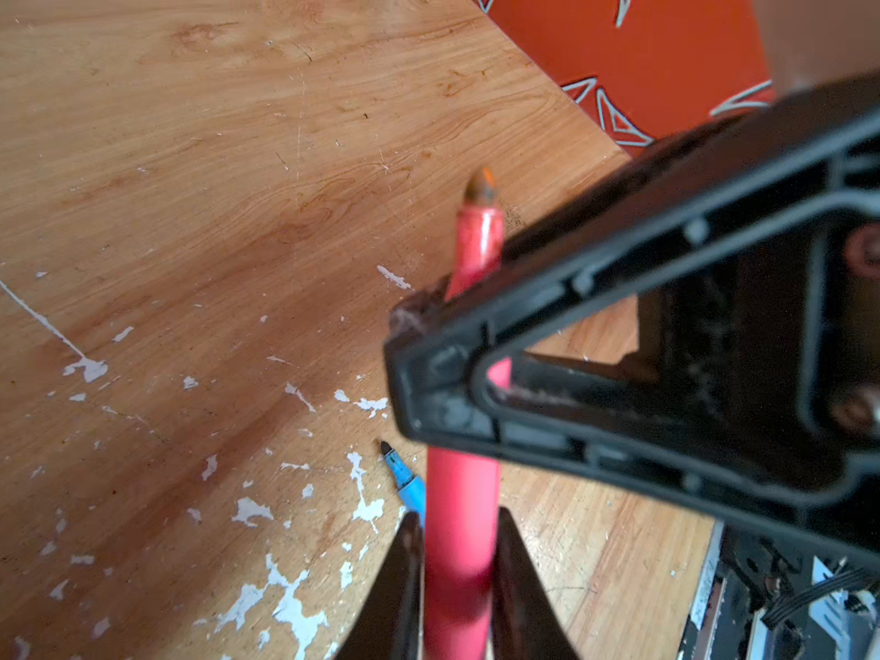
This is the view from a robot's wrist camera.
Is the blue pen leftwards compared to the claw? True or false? true
